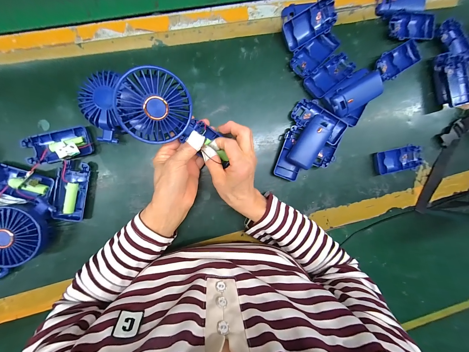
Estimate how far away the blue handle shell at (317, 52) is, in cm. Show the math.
Opposite edges: (293, 70), (333, 35)
Actual size ≈ 9.6 cm
Size in the image = √((333 - 293)² + (70 - 35)²) = 53 px
Focal length ≈ 200 px
Depth = focal length × actual size / size in the image = 200 × 9.6 / 53 = 36.2 cm
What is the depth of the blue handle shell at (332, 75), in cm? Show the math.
Opposite edges: (306, 91), (347, 57)
Actual size ≈ 9.4 cm
Size in the image = √((347 - 306)² + (91 - 57)²) = 53 px
Depth = focal length × actual size / size in the image = 200 × 9.4 / 53 = 35.5 cm
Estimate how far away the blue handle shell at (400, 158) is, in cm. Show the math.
Opposite edges: (373, 164), (420, 155)
Actual size ≈ 9.3 cm
Size in the image = √((420 - 373)² + (164 - 155)²) = 48 px
Depth = focal length × actual size / size in the image = 200 × 9.3 / 48 = 38.8 cm
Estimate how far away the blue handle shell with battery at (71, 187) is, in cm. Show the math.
Opposite edges: (75, 160), (64, 220)
Actual size ≈ 9.7 cm
Size in the image = √((75 - 64)² + (220 - 160)²) = 61 px
Depth = focal length × actual size / size in the image = 200 × 9.7 / 61 = 31.8 cm
